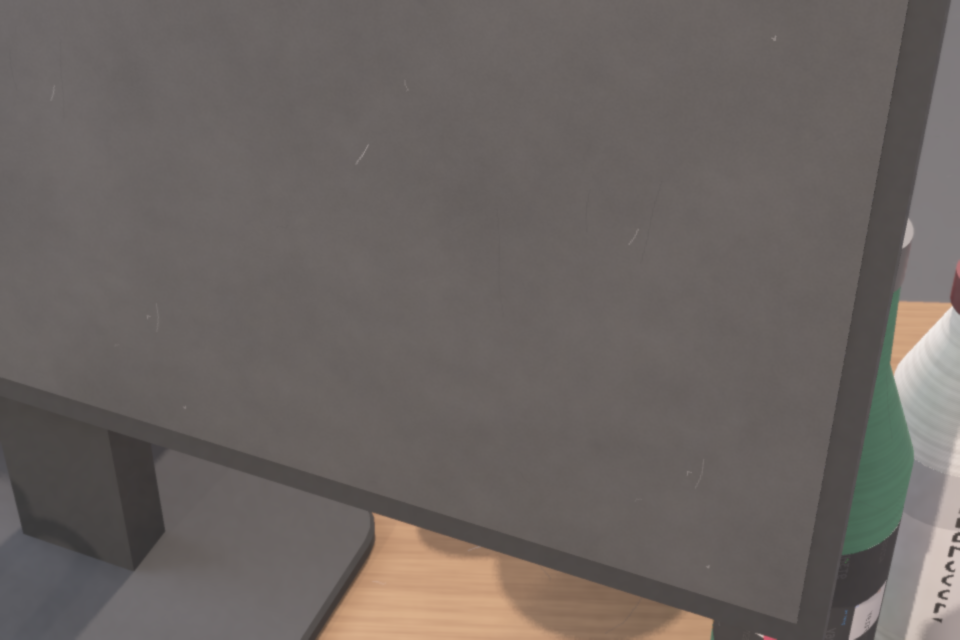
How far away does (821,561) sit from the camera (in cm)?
53.6

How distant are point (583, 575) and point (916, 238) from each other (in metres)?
1.686

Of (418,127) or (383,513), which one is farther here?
(383,513)

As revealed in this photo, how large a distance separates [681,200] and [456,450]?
14.0 cm

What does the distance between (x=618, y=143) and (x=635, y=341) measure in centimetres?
6.9

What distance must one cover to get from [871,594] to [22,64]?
0.339 meters

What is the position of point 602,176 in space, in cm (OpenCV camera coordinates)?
(3.4, -4.0, 48.0)

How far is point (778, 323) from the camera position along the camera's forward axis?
1.595ft

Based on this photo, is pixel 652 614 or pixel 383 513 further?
pixel 652 614

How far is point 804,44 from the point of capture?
1.411 ft

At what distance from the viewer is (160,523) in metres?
0.723

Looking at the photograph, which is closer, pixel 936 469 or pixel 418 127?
pixel 418 127

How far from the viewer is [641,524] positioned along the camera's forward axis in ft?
1.831

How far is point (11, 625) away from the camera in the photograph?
690mm

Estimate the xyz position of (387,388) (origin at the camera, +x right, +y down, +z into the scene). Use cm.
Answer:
(-3.1, 2.3, 56.8)

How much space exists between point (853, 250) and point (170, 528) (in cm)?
37.2

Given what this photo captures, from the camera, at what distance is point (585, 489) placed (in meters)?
0.559

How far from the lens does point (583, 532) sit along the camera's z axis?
0.572 metres

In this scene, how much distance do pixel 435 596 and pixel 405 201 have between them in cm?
25.0

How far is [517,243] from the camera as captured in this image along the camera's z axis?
50.7cm

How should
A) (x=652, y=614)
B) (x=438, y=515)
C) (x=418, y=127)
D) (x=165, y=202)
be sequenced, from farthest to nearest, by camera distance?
(x=652, y=614) → (x=438, y=515) → (x=165, y=202) → (x=418, y=127)

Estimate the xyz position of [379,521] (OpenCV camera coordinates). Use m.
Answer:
(-0.044, 0.088, 0.748)

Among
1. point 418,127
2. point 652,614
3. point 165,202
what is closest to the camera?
point 418,127
